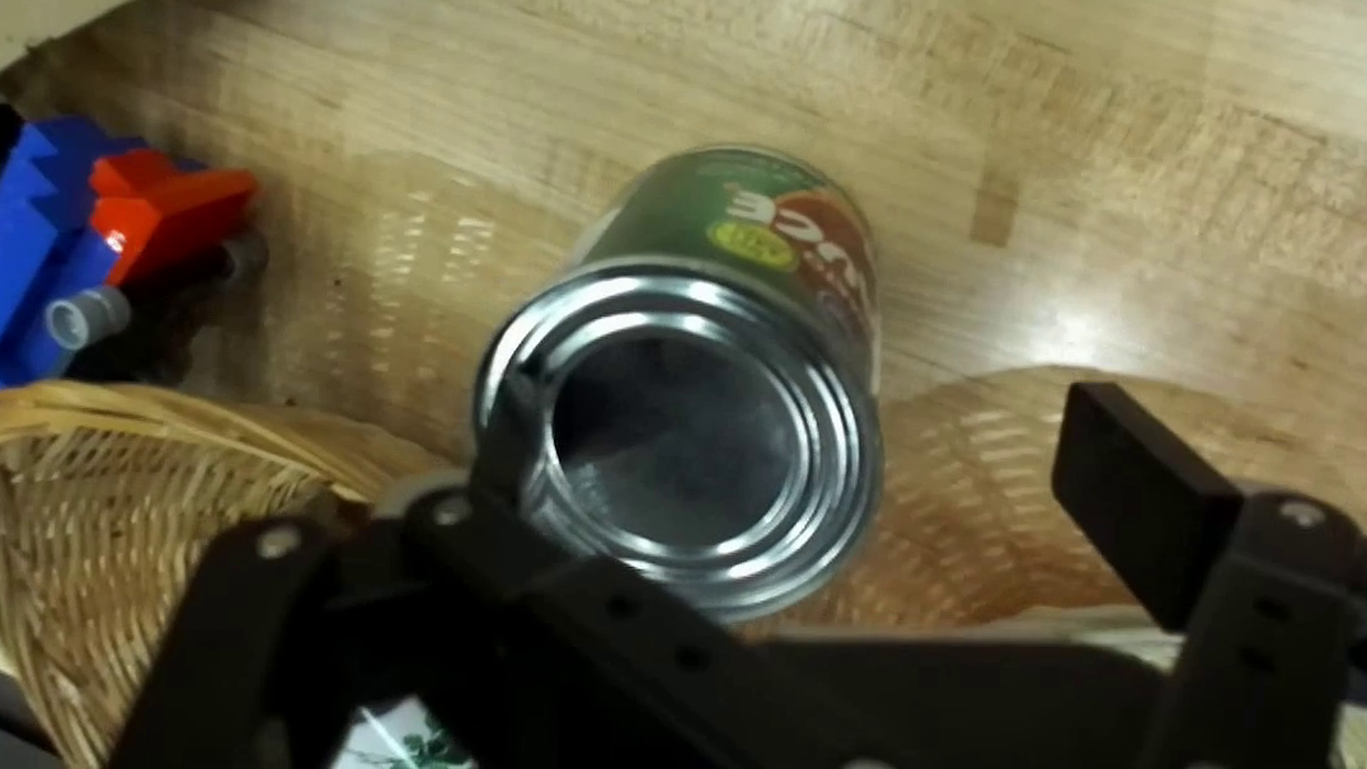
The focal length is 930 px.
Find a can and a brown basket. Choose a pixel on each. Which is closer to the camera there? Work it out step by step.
Can: at (693, 347), depth ≈ 14.1 cm
Brown basket: at (106, 474), depth ≈ 23.7 cm
Depths: 14.1 < 23.7
Closer to the camera: can
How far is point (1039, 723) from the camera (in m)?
0.08
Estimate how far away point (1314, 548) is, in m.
0.11
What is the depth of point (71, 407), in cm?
18.1
